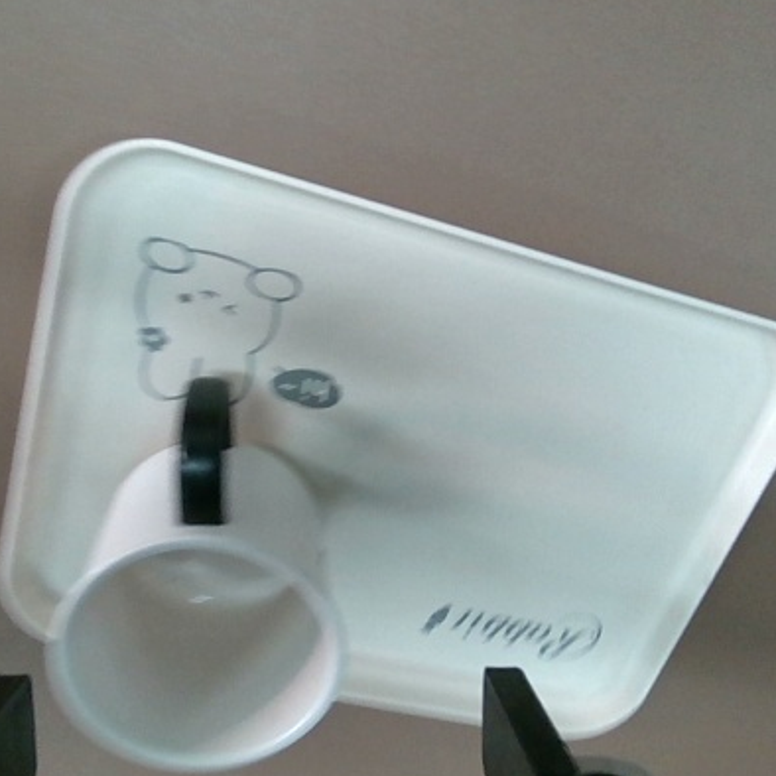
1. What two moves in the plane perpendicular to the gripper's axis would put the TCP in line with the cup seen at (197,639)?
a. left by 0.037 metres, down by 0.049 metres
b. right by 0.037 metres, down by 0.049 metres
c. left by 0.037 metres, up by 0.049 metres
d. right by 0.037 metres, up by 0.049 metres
a
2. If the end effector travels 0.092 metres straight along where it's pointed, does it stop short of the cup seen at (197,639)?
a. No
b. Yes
b
